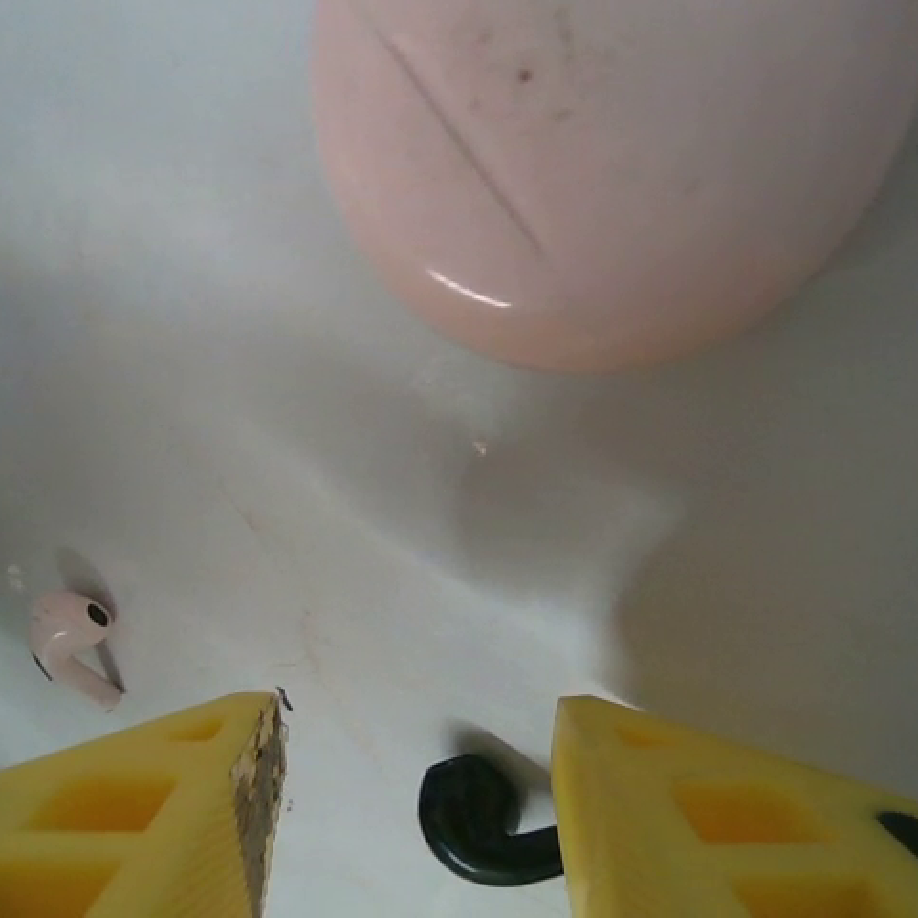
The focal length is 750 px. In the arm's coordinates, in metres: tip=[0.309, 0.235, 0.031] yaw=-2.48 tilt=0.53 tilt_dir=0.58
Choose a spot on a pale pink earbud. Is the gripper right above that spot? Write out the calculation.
Pale pink earbud: pixel (69, 622)
Where the gripper would land: (480, 648)
Gap right in the picture ≈ -0.090 m
Gap up in the picture ≈ -0.025 m (as if seen from straight overhead; perspective puts the point's pixel above the landing spot)
Picture right, in the arm's axes = (cos(yaw), sin(yaw)) = (cos(-2.48), sin(-2.48)) = (-0.789, -0.614)
Picture up, in the arm's axes = (-sin(yaw), cos(yaw)) = (0.614, -0.789)
Move = gap right × picture right + gap up × picture up = -0.090 × (-0.789, -0.614) + (-0.025) × (0.614, -0.789) = (0.056, 0.075) m
Goal = tip + move = (0.309, 0.235) + (0.056, 0.075) = (0.365, 0.310) m
Length of the move = √(0.056² + 0.075²) = 0.094 m
Lined up (within 0.02 m)? 0.094 ≥ 0.02, so no
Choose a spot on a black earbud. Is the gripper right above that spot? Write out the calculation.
Black earbud: pixel (469, 802)
Where the gripper would land: (480, 648)
Gap right in the picture ≈ 0.002 m
Gap up in the picture ≈ -0.023 m
Picture right, in the arm's axes = (cos(yaw), sin(yaw)) = (cos(-2.48), sin(-2.48)) = (-0.789, -0.614)
Picture up, in the arm's axes = (-sin(yaw), cos(yaw)) = (0.614, -0.789)
Move = gap right × picture right + gap up × picture up = 0.002 × (-0.789, -0.614) + (-0.023) × (0.614, -0.789) = (-0.016, 0.017) m
Goal = tip + move = (0.309, 0.235) + (-0.016, 0.017) = (0.293, 0.252) m
Length of the move = √((-0.016)² + 0.017²) = 0.023 m
Lined up (within 0.02 m)? 0.023 ≥ 0.02, so no
